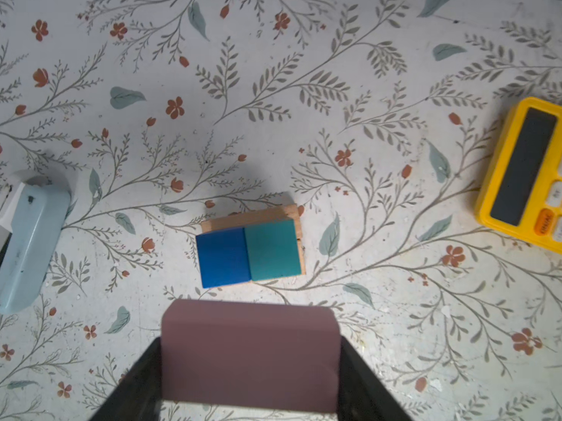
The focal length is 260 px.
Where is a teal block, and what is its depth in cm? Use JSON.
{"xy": [272, 246], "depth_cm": 14.6}
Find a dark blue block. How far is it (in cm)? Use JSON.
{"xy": [221, 246], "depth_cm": 15.0}
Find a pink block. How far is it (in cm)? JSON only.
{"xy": [246, 354], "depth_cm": 8.5}
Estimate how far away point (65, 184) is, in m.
0.226
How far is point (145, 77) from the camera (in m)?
0.218
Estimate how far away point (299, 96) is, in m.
0.205
